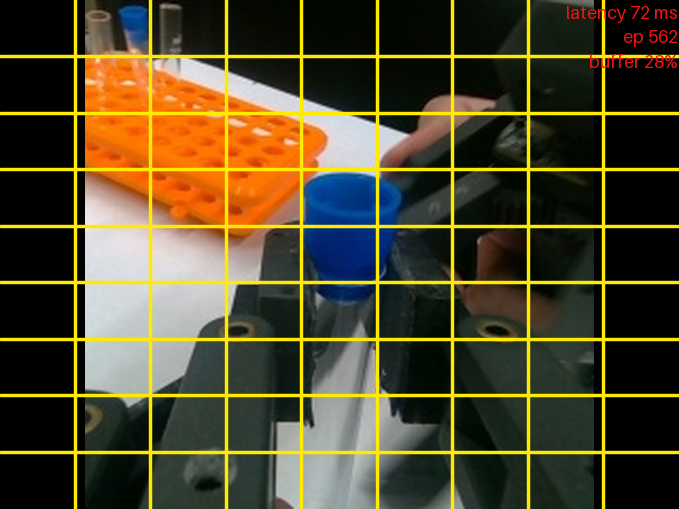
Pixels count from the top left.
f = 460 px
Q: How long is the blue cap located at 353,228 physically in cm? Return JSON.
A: {"result_cm": 3}
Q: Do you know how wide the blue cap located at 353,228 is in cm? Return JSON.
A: {"result_cm": 2}
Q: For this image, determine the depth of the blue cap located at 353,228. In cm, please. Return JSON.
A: {"result_cm": 9}
